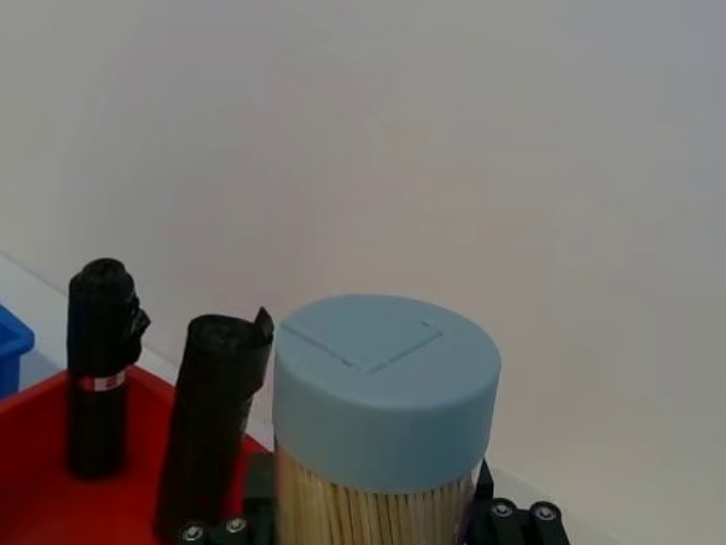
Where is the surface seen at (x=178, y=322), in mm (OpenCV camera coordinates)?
(-164, 45, 547)

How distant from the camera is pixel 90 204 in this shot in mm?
555

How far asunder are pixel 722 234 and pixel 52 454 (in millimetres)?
437

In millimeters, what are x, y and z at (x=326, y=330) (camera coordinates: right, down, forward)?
(-8, 12, 127)

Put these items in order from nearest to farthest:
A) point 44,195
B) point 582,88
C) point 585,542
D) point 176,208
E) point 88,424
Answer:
point 582,88, point 585,542, point 88,424, point 176,208, point 44,195

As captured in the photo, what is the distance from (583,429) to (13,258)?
56.9 cm

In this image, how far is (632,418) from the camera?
37.7 cm

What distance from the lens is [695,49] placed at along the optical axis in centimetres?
30.5

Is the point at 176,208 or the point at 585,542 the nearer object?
the point at 585,542

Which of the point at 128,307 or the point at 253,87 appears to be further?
the point at 253,87

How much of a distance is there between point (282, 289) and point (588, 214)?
234 mm

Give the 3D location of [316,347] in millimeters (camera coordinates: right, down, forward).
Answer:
(-9, 15, 121)

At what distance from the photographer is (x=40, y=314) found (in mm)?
578

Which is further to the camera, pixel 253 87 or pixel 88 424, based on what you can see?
pixel 253 87

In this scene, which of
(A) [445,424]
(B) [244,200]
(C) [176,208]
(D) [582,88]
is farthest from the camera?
(C) [176,208]

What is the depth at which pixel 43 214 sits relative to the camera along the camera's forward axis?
591 mm

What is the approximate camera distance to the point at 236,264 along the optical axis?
494mm

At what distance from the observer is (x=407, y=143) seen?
39.3 centimetres

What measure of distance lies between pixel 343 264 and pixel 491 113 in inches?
5.87

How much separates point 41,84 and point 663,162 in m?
0.503

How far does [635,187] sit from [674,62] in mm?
66

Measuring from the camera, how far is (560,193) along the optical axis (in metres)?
0.358

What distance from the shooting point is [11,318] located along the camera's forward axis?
45.2 centimetres
